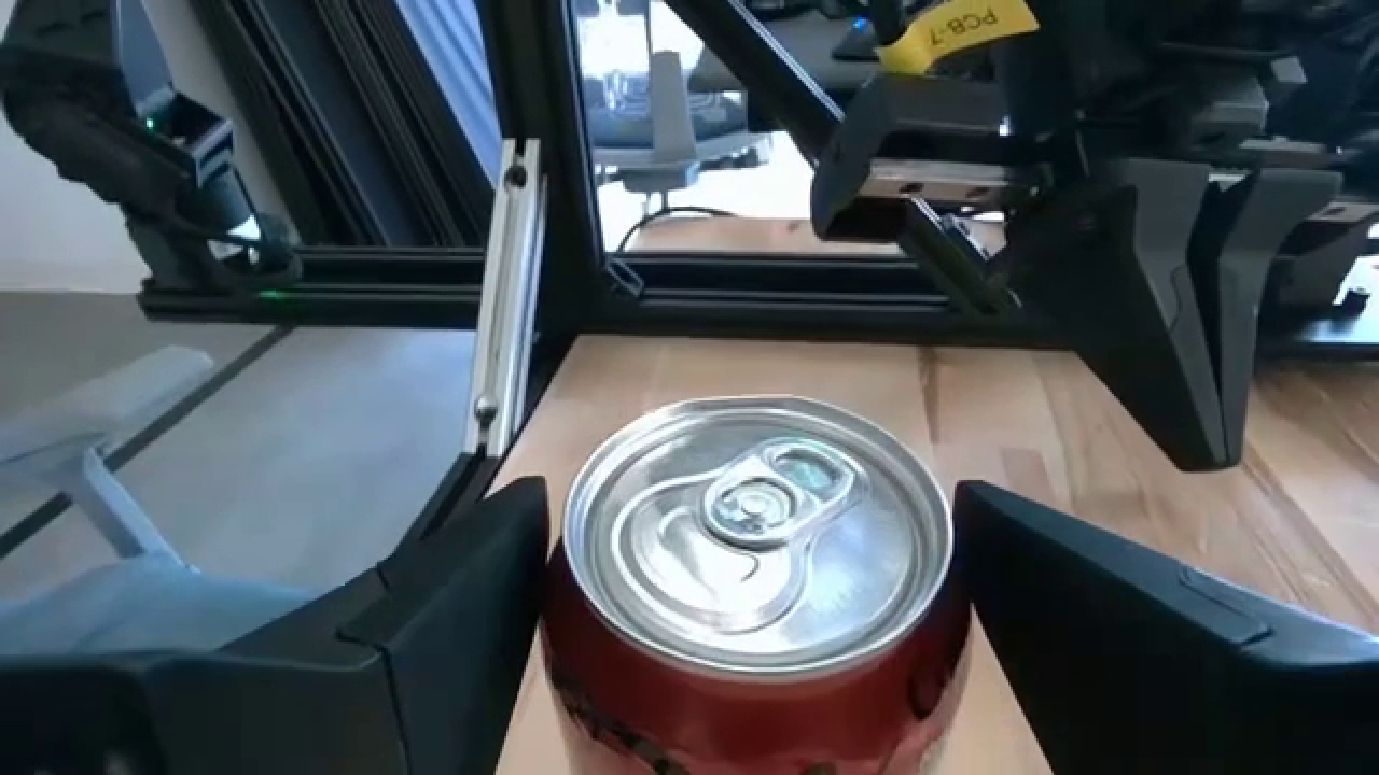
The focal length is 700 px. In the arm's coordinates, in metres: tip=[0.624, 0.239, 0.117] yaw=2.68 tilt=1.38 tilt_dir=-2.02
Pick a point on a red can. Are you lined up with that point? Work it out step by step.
Red can: pixel (755, 616)
Going straight down, the gripper lands at: (771, 510)
Error right in the picture ~ -0.004 m
Error up in the picture ~ -0.028 m
Picture right, in the arm's axes = (cos(yaw), sin(yaw)) = (cos(2.68), sin(2.68)) = (-0.895, 0.445)
Picture up, in the arm's axes = (-sin(yaw), cos(yaw)) = (-0.445, -0.895)
Move = error right * picture right + error up * picture up = -0.004 * (-0.895, 0.445) + (-0.028) * (-0.445, -0.895) = (0.016, 0.023) m
New position = tip + move = (0.624, 0.239) + (0.016, 0.023) = (0.640, 0.262) m
Distance to move = sqrt(0.016**2 + 0.023**2) = 0.028 m
Lined up (within 0.02 m)? 0.028 >= 0.02, so no
